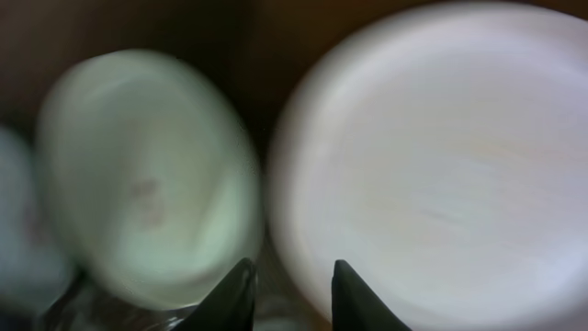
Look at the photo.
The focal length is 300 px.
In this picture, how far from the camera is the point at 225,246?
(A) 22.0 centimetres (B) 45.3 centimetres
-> (A) 22.0 centimetres
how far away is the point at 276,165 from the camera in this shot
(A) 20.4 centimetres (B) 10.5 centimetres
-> (A) 20.4 centimetres
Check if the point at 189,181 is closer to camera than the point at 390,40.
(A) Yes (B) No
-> (B) No
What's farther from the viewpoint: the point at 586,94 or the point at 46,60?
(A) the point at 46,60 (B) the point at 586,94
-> (A) the point at 46,60
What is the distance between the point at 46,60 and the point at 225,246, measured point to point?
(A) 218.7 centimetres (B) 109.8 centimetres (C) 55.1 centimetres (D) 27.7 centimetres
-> (D) 27.7 centimetres
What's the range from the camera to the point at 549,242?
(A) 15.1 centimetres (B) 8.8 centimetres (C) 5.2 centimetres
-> (A) 15.1 centimetres
